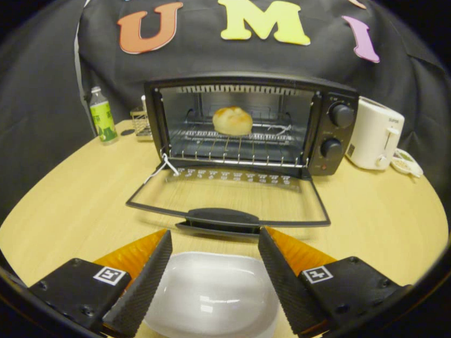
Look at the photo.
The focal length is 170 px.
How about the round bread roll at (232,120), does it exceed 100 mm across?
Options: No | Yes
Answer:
No
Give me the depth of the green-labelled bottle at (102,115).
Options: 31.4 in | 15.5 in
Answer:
15.5 in
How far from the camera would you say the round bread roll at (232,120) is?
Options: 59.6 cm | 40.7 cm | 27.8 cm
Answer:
27.8 cm
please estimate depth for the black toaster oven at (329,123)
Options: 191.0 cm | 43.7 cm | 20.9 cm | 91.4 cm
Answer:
20.9 cm
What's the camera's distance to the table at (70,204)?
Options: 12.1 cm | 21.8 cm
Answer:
21.8 cm
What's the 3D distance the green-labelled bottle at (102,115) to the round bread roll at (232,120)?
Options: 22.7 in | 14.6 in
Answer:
14.6 in
